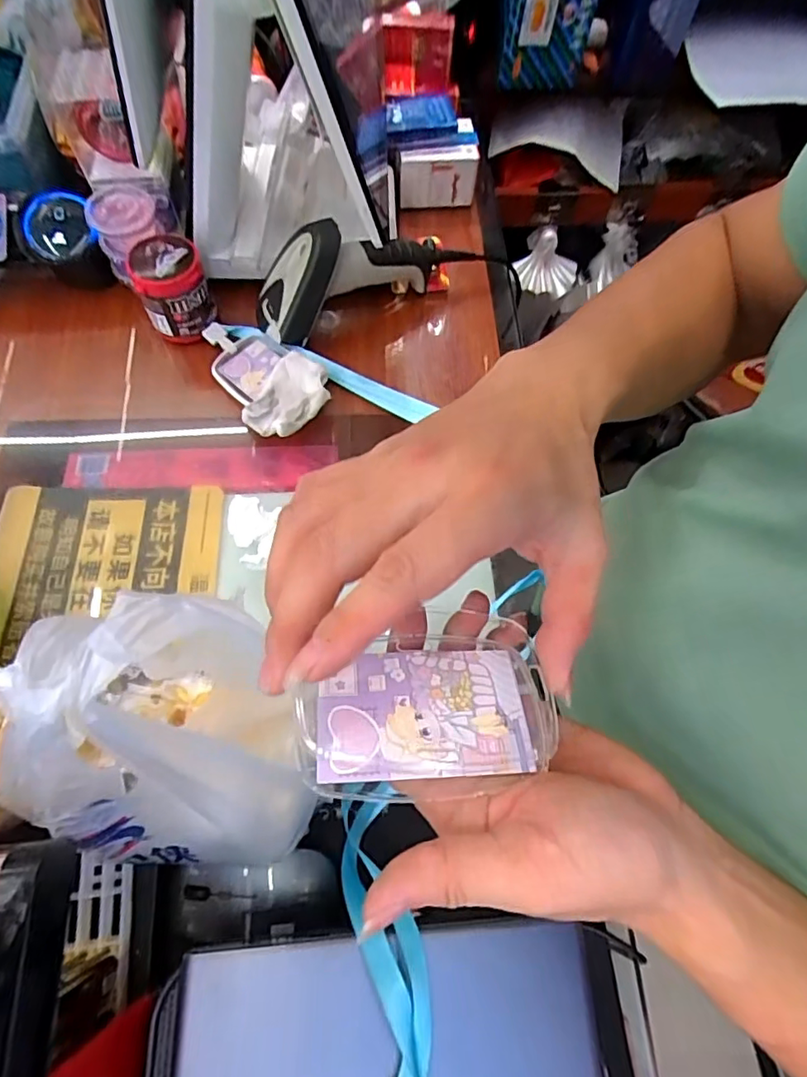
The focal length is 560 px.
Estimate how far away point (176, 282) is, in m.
0.52
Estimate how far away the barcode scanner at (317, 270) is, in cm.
53.9
